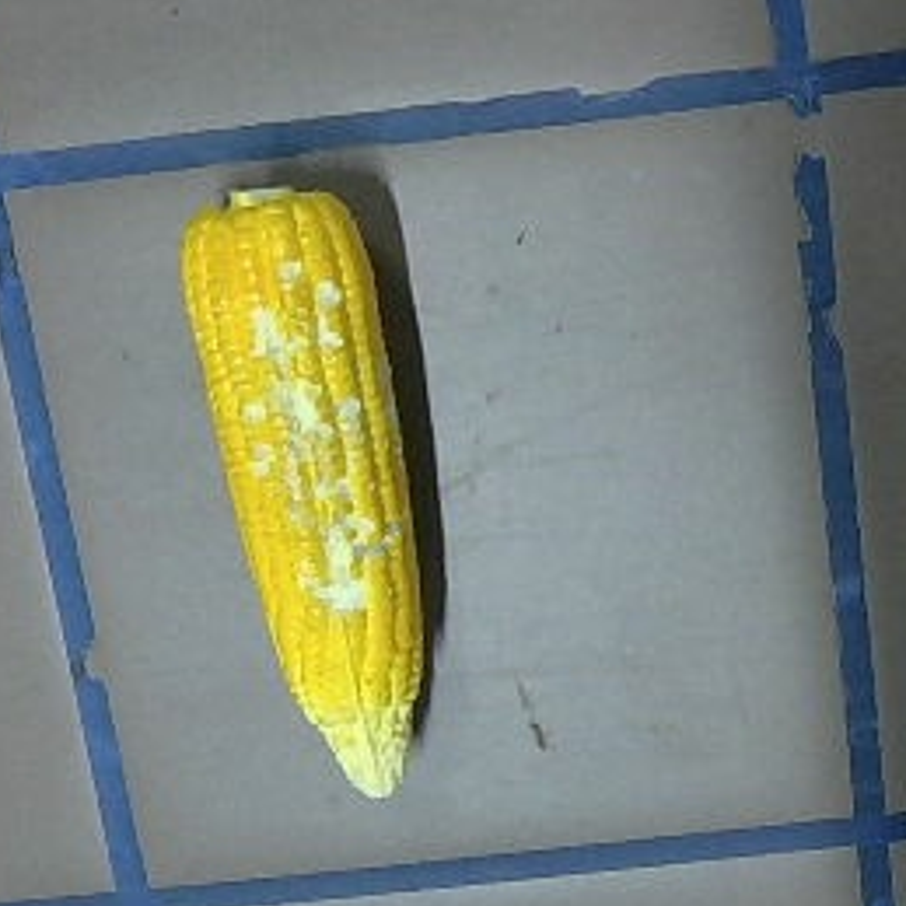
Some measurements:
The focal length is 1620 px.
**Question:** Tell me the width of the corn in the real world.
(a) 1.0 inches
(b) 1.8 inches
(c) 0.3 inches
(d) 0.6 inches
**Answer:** (b) 1.8 inches

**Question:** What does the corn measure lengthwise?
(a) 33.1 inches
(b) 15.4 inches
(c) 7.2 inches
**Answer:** (c) 7.2 inches

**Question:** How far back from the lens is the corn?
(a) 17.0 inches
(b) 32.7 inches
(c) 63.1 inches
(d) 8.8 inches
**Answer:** (a) 17.0 inches

